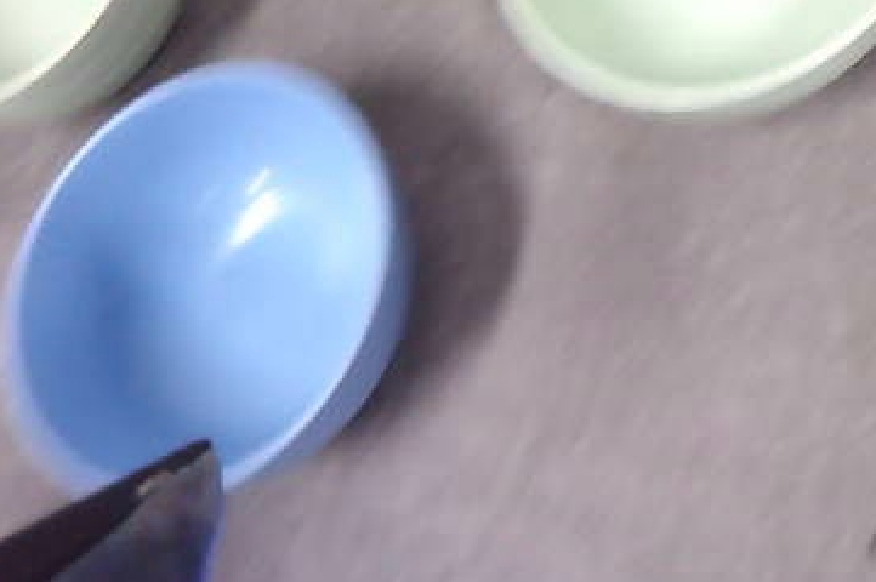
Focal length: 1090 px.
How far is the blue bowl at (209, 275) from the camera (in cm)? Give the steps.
Actual span ≈ 13.7 cm
Edges: (8, 283), (408, 270)
Apparent span = √((408 - 8)² + (283 - 270)²) = 400 px
Distance from the camera = focal length · actual span / apparent span = 1090 · 13.7 / 400 = 37.3 cm
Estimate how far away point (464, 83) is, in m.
0.396
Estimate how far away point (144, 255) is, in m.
0.393
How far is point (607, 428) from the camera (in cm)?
34.0
